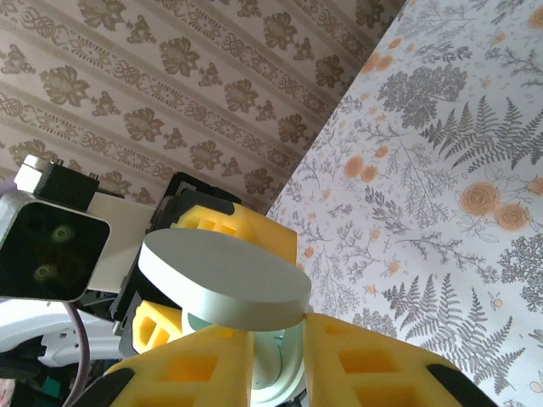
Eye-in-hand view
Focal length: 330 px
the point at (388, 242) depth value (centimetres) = 45.3
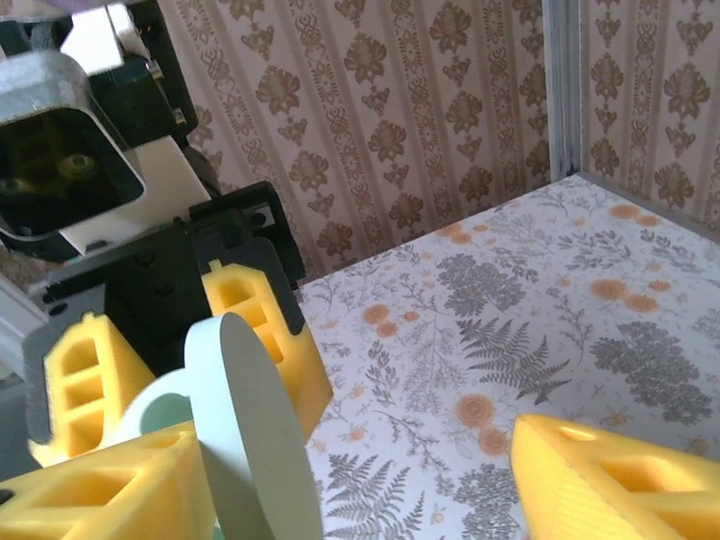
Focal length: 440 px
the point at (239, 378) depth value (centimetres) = 9.0
